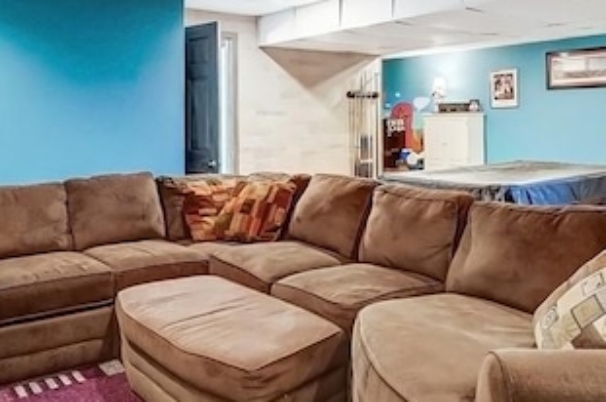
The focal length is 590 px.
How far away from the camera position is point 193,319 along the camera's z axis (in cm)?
252

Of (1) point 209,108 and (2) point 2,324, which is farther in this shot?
(1) point 209,108

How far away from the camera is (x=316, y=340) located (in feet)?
7.63

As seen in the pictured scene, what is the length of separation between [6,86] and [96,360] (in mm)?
1944

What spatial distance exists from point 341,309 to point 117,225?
5.80ft

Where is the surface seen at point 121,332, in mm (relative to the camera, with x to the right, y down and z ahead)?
(-848, 600, 2839)

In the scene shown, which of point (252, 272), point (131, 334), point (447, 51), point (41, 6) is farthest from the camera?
point (447, 51)

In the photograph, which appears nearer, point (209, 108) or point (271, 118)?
point (209, 108)

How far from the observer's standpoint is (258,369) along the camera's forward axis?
213 cm

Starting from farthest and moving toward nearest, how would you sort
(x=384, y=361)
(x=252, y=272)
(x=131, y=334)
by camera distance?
(x=252, y=272) → (x=131, y=334) → (x=384, y=361)

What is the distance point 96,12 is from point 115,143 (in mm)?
980

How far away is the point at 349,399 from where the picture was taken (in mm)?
2551

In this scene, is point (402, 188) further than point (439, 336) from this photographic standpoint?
Yes

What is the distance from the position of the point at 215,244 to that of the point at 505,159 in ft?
17.7

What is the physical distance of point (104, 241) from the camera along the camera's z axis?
12.0 feet

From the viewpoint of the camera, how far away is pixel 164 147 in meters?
4.68

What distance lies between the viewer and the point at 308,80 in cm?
680

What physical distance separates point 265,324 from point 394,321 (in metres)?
0.51

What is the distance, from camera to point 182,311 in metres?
2.60

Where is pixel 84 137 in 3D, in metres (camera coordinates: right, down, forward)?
(-1.60, -0.47, 4.25)

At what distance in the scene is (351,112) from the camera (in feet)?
24.0

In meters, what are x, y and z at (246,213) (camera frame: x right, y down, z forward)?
(-0.36, 0.07, 3.80)

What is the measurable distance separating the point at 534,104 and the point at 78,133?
5.74m
